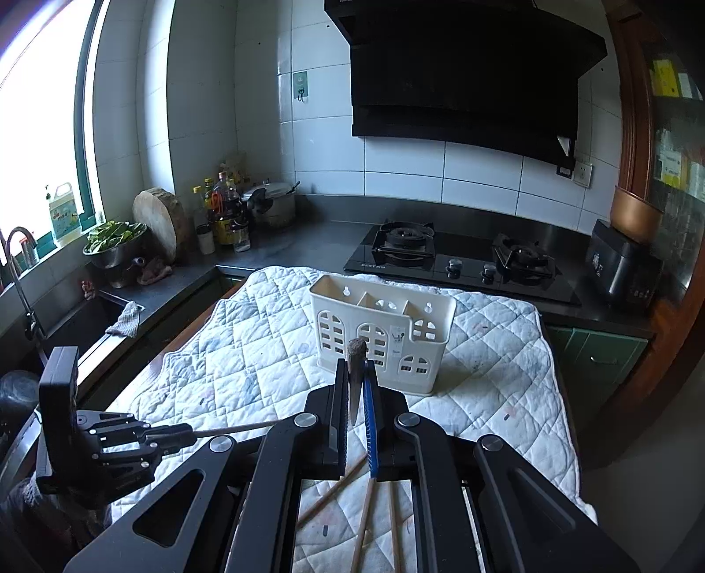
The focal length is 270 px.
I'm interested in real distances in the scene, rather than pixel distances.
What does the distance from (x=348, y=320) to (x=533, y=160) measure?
41.03 inches

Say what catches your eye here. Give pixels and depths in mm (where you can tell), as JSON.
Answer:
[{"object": "dark rice cooker", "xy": [621, 264]}, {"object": "gas hob", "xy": [458, 260], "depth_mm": 764}, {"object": "sink", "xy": [88, 318]}, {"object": "white slotted utensil holder", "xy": [383, 334], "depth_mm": 344}]

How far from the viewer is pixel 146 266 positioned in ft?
2.599

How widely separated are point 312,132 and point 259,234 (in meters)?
0.509

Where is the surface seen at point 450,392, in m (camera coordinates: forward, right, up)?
(0.388, 0.154, -0.145)

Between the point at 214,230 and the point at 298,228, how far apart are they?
357mm

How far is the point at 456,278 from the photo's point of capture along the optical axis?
29.27 inches

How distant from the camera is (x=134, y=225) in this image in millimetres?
721

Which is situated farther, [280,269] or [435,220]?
[435,220]

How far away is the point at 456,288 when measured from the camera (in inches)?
27.63

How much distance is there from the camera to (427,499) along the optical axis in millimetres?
48

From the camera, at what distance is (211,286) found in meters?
0.837

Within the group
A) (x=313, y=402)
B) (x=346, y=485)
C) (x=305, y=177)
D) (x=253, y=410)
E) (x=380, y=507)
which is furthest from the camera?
(x=305, y=177)

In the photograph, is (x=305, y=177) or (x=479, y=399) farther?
(x=305, y=177)

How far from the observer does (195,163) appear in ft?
2.984

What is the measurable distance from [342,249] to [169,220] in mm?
605

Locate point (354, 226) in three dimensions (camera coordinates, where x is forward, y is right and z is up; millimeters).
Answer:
(1120, 12, 311)

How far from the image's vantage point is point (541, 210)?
89.4 cm
